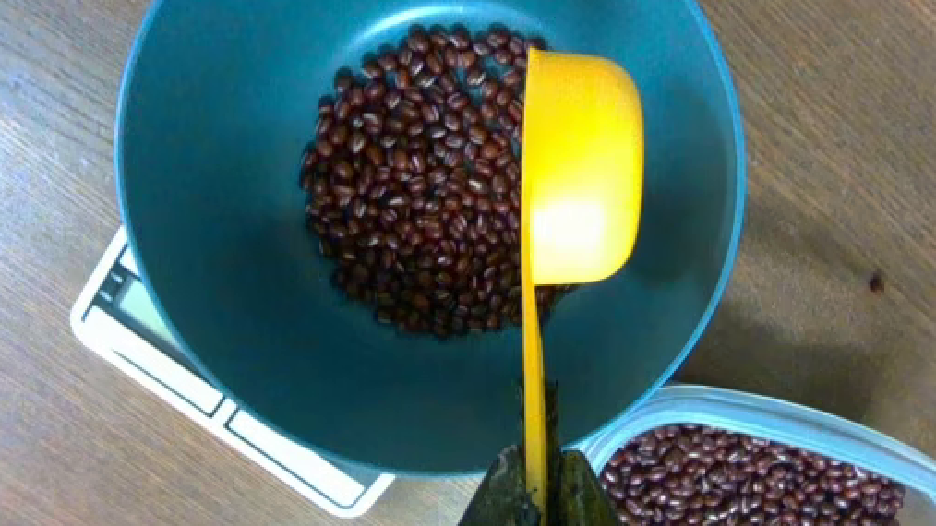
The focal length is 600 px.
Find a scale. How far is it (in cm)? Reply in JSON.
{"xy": [119, 325], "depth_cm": 25.2}
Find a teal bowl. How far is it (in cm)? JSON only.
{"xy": [283, 0], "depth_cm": 17.8}
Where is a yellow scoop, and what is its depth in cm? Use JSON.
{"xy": [582, 106], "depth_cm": 14.0}
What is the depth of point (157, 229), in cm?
16.7
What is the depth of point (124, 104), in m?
0.153
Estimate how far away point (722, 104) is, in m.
0.162
